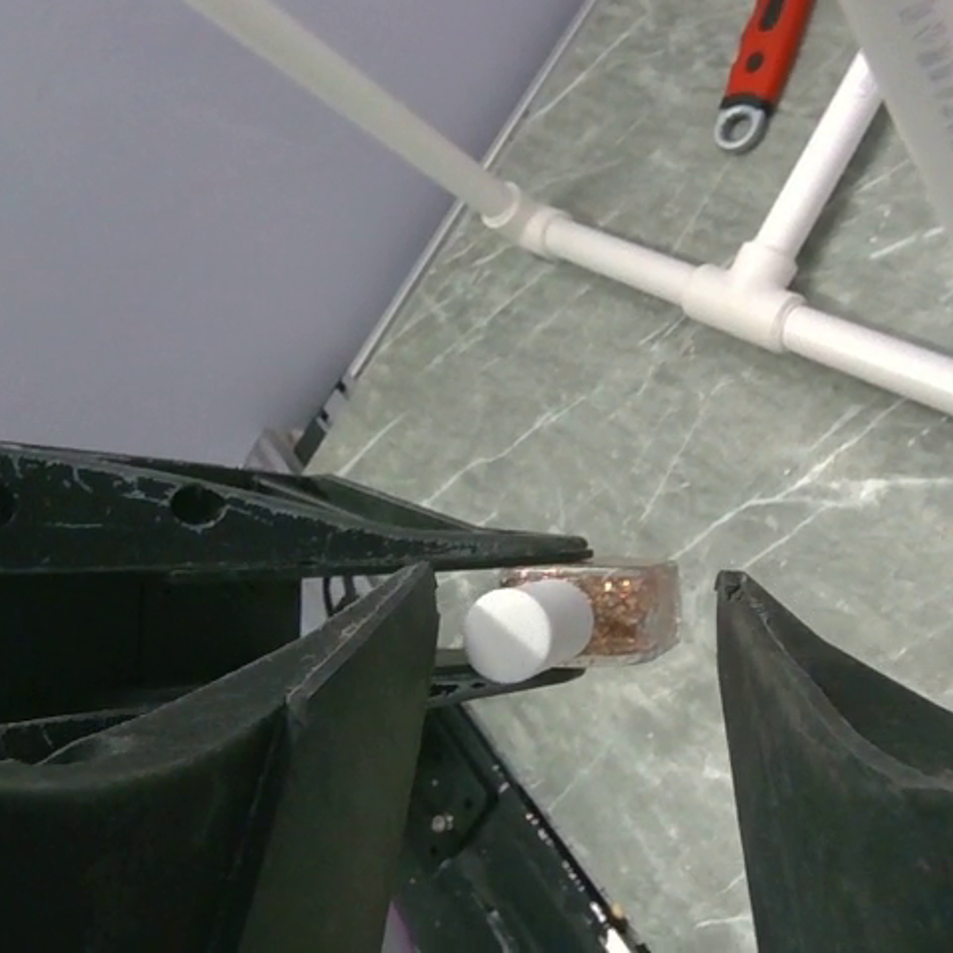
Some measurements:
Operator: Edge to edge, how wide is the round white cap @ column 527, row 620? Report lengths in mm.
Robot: Looks like 15 mm.
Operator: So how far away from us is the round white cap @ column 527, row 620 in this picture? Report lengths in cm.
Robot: It's roughly 14.9 cm from the lens.
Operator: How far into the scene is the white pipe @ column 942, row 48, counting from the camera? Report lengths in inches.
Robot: That's 5.8 in.
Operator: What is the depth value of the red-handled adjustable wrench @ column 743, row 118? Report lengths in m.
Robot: It's about 0.535 m away.
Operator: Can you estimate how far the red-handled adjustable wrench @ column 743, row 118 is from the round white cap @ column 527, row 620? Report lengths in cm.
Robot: Approximately 46.9 cm.
